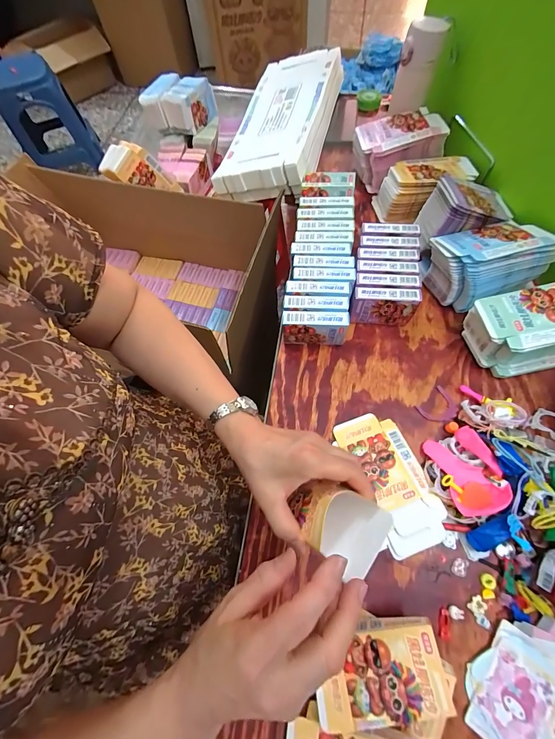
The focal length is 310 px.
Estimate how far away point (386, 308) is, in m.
0.453
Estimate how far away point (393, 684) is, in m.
0.280
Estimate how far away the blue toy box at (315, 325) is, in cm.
45.5
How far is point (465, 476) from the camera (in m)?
0.372
